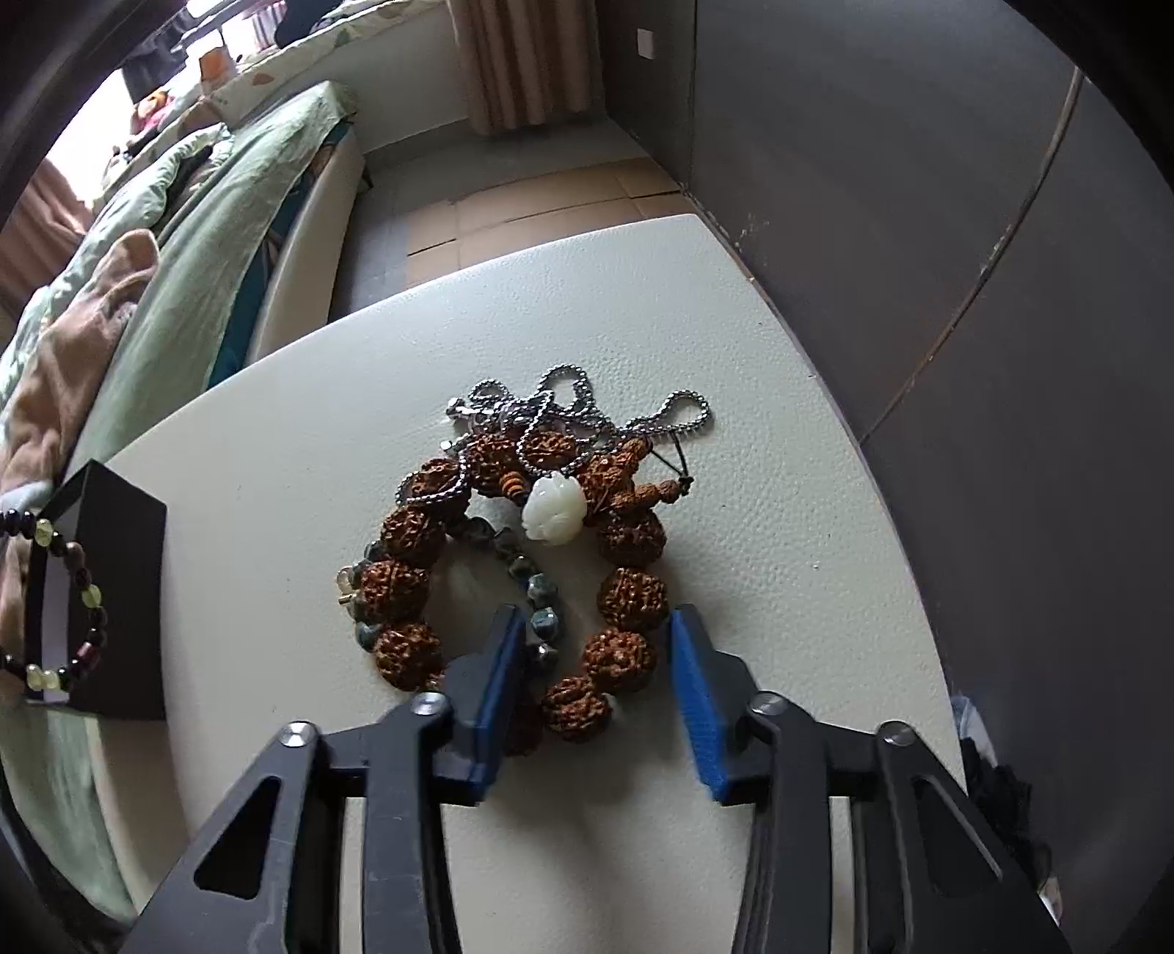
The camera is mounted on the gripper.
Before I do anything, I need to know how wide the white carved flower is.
0.6 inches
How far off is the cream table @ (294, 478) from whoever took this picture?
6.2 inches
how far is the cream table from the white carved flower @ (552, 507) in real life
4.7 inches
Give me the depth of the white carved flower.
4.6 inches
